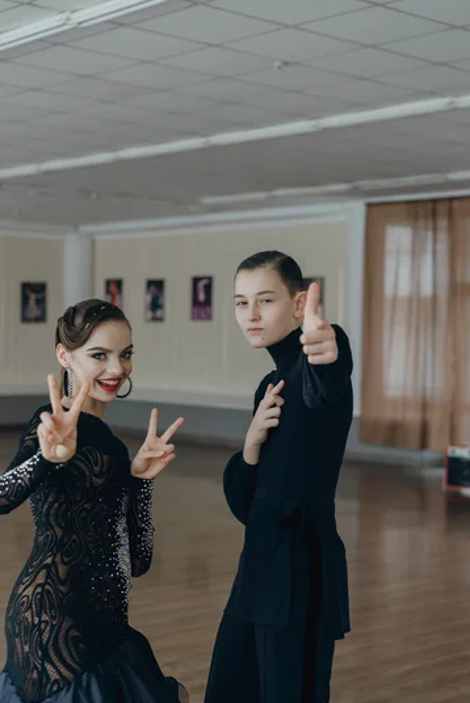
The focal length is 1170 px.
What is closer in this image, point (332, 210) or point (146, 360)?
point (332, 210)

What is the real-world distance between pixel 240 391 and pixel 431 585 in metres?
9.70

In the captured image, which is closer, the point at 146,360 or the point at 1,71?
the point at 1,71

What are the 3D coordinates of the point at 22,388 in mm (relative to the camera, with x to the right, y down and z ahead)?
(-3374, 595, 18639)

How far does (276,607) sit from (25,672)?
59 cm

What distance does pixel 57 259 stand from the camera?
19.2 metres

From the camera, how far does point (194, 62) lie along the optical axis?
7473 mm

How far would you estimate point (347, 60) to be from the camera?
738 cm

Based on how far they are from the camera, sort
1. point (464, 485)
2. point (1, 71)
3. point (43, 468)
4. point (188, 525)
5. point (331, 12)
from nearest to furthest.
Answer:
point (43, 468) < point (331, 12) < point (1, 71) < point (188, 525) < point (464, 485)

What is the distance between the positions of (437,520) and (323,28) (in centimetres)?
488

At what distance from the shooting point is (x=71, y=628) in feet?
8.51

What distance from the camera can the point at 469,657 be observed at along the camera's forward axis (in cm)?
555

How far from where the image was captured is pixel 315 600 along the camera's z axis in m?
2.83

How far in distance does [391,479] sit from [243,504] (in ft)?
33.0

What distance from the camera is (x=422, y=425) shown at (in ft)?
45.5

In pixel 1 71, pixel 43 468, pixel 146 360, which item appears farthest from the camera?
pixel 146 360

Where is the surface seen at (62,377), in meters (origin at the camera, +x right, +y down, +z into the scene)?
(-0.42, 0.06, 2.85)

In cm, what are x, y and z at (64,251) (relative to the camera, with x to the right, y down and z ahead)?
(-281, -166, 1932)

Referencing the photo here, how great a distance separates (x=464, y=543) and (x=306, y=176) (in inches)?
202

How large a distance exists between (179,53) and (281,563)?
507 cm

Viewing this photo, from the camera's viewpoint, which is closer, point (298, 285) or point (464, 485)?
point (298, 285)

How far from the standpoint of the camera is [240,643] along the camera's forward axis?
115 inches

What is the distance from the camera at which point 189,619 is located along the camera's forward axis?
20.2 ft
